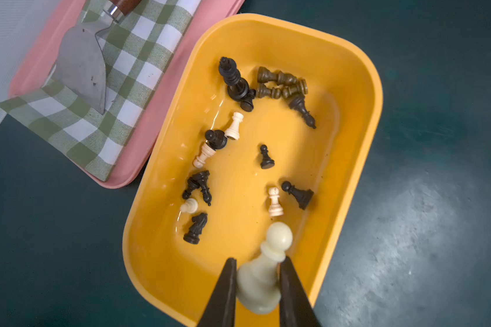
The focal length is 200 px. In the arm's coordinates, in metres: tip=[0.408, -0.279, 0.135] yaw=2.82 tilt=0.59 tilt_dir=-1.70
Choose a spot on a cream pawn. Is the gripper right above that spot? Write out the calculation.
Cream pawn: pixel (259, 282)
Spot straight below the gripper: (256, 272)
Error right in the image ≈ 0.003 m
Error up in the image ≈ 0.000 m
Image right, in the arm's axes = (cos(yaw), sin(yaw)) = (cos(2.82), sin(2.82)) = (-0.949, 0.316)
Image up, in the arm's axes = (-sin(yaw), cos(yaw)) = (-0.316, -0.949)
Move = error right · image right + error up · image up = 0.003 · (-0.949, 0.316) + 0.000 · (-0.316, -0.949) = (-0.003, 0.001) m
Goal = tip + move = (0.408, -0.279) + (-0.003, 0.001) = (0.405, -0.278) m
Length of the move = √((-0.003)² + 0.001²) = 0.003 m
Lined up (within 0.02 m)? 0.003 < 0.02, so yes
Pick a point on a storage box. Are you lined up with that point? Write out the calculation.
Storage box: pixel (369, 82)
Spot straight below the gripper: (256, 272)
Error right in the image ≈ 0.084 m
Error up in the image ≈ 0.113 m
Image right, in the arm's axes = (cos(yaw), sin(yaw)) = (cos(2.82), sin(2.82)) = (-0.949, 0.316)
Image up, in the arm's axes = (-sin(yaw), cos(yaw)) = (-0.316, -0.949)
Move = error right · image right + error up · image up = 0.084 · (-0.949, 0.316) + 0.113 · (-0.316, -0.949) = (-0.115, -0.081) m
Goal = tip + move = (0.408, -0.279) + (-0.115, -0.081) = (0.293, -0.360) m
Length of the move = √((-0.115)² + (-0.081)²) = 0.141 m
Lined up (within 0.02 m)? 0.141 ≥ 0.02, so no
